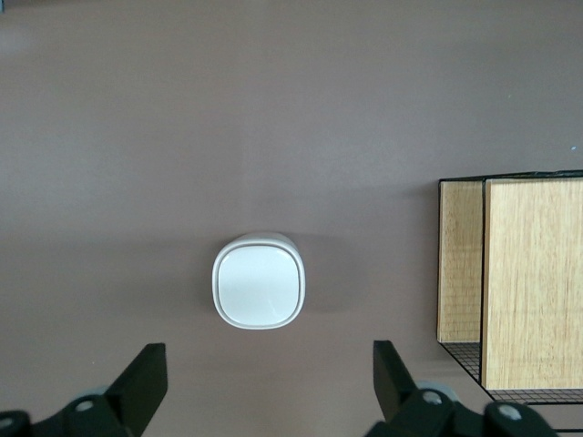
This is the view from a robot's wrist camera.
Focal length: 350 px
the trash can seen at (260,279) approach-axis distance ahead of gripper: 33 centimetres.
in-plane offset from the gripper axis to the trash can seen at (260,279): 4 centimetres left, 8 centimetres down.
